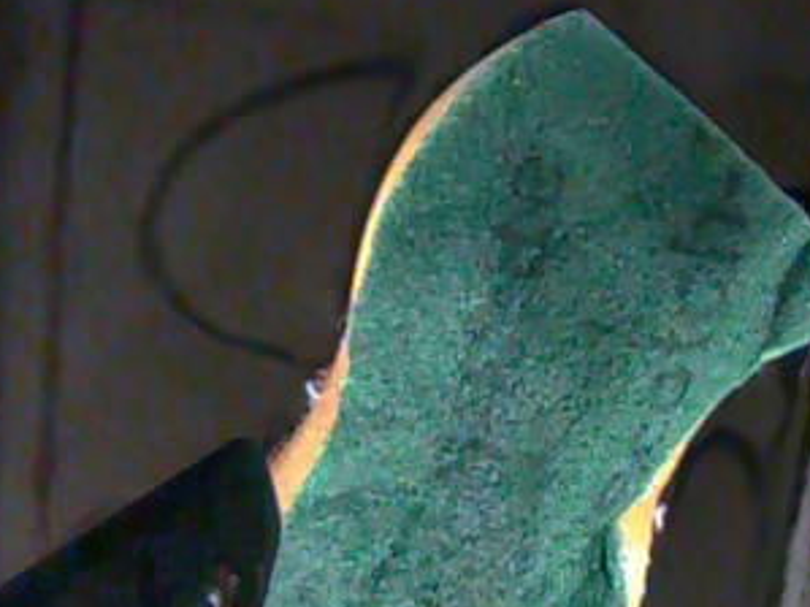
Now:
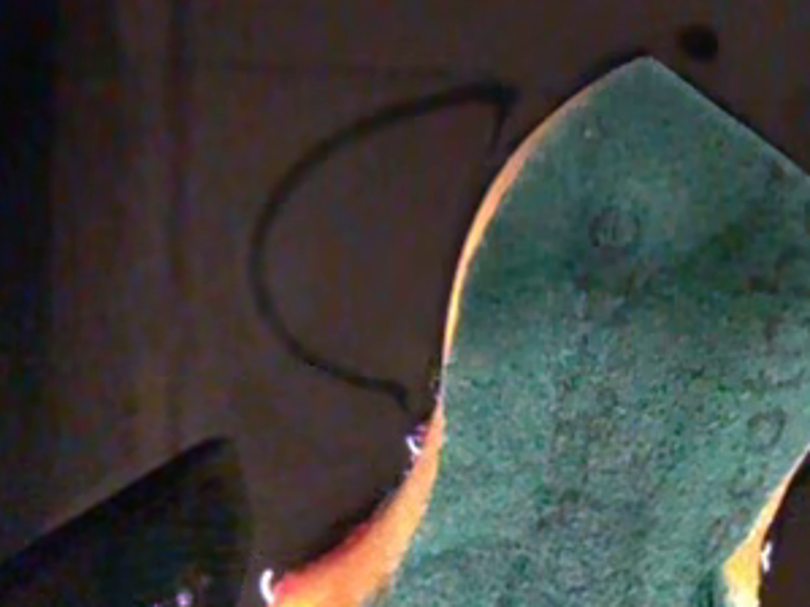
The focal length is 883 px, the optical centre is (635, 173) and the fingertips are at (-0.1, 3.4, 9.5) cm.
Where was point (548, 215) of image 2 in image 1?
[470, 160]
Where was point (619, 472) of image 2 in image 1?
[522, 423]
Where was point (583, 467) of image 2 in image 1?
[487, 416]
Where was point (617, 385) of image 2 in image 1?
[527, 336]
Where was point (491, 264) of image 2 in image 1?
[408, 205]
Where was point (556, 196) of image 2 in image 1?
[479, 142]
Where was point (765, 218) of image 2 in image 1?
[686, 178]
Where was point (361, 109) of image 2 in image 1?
[270, 73]
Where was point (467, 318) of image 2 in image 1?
[380, 257]
